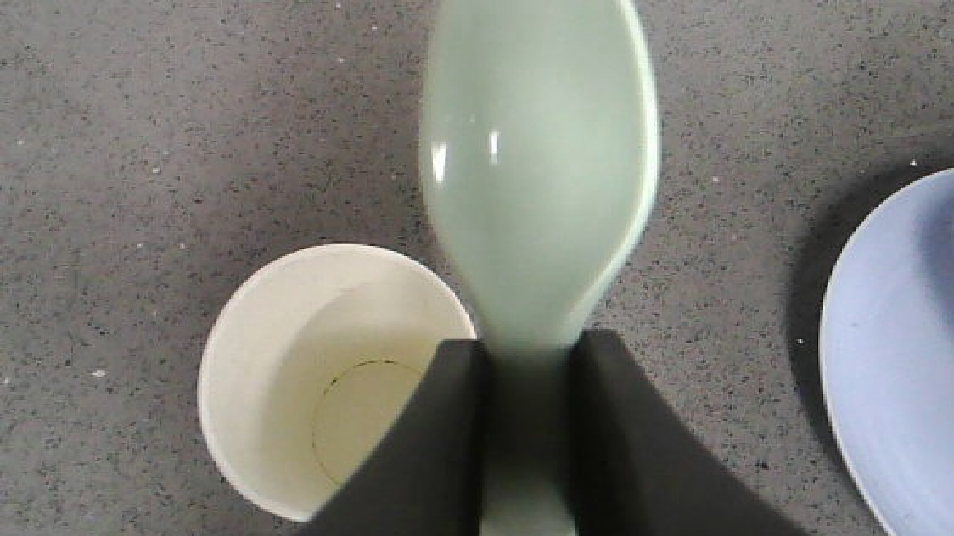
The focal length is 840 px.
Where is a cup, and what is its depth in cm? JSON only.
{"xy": [318, 351], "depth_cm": 34.8}
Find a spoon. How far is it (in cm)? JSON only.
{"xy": [537, 131], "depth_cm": 11.9}
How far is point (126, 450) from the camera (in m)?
0.371
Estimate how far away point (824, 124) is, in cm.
46.2
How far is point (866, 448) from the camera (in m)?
0.372
